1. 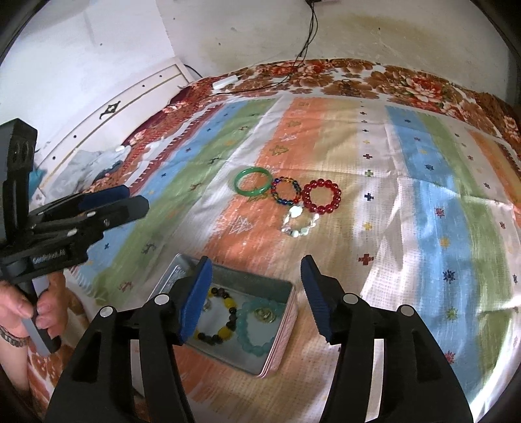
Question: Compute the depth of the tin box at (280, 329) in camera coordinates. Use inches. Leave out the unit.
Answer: 6

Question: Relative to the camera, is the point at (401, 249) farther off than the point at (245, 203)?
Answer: no

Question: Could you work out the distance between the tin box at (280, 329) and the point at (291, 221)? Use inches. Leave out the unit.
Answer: 7

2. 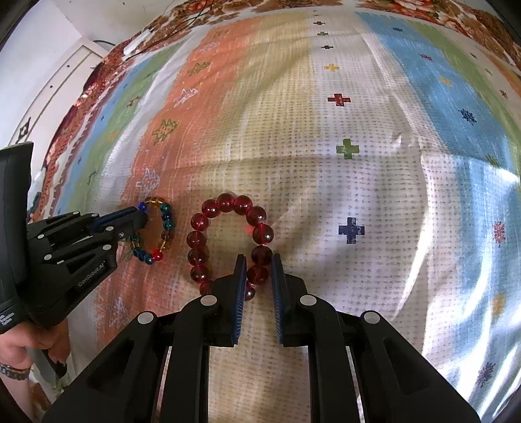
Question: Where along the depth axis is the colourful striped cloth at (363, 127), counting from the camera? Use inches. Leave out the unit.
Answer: 5

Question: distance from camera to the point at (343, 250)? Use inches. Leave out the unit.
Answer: 4

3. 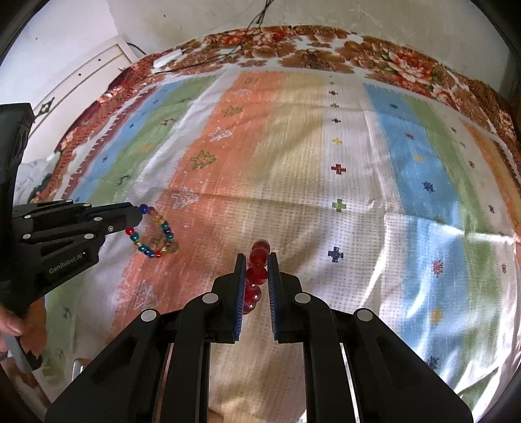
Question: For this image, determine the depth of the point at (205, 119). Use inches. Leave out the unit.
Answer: 13

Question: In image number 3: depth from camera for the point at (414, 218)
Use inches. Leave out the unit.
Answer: 7

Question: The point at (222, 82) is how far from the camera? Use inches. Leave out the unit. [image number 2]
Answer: 8

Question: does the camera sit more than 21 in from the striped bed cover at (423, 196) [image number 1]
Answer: no

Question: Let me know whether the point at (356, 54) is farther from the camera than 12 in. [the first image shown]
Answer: yes

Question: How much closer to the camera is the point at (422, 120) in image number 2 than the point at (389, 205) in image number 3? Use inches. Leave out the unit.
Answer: 3

